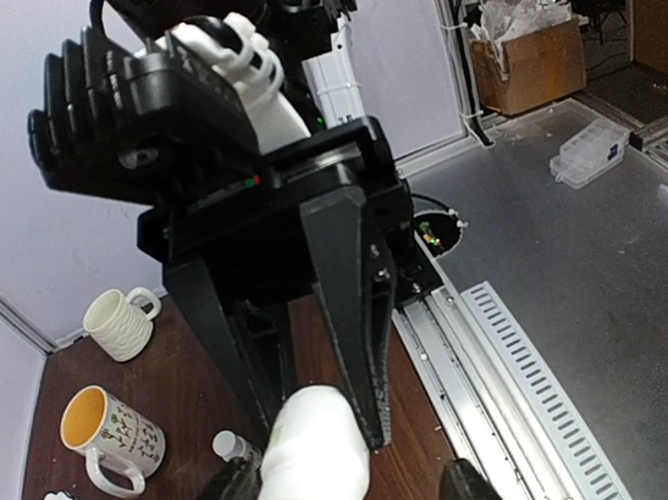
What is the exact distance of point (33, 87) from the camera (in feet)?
1.626

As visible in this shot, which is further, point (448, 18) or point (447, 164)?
point (447, 164)

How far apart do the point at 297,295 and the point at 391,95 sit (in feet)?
1.878

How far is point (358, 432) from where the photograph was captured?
11.0 centimetres

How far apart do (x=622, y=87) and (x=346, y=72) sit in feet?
7.997

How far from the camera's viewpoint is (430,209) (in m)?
0.617

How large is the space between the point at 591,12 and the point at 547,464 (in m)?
3.778

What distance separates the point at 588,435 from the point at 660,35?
283.0 cm

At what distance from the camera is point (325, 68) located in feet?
1.405

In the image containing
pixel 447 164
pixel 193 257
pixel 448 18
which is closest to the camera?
pixel 193 257

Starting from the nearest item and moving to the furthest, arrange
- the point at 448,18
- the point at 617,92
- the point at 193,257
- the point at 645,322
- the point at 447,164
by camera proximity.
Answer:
the point at 193,257 < the point at 645,322 < the point at 448,18 < the point at 447,164 < the point at 617,92

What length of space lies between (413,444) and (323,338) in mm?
189

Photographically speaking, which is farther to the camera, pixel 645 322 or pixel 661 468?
pixel 645 322

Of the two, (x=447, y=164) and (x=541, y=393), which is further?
(x=447, y=164)

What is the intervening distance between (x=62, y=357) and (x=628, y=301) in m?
0.970

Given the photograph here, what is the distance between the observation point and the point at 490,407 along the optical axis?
378 millimetres

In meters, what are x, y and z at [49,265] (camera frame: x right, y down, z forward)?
(-0.563, 0.024, 0.682)

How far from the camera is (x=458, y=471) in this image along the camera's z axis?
0.262 ft

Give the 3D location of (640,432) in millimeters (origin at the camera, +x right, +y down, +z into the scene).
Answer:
(295, 173, 292)

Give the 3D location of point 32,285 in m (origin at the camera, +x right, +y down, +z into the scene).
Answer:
(-0.626, 0.068, 0.695)

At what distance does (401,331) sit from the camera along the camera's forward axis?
0.487 m

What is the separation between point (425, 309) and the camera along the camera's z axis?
50.0 cm

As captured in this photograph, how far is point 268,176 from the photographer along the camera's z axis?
13.5 centimetres
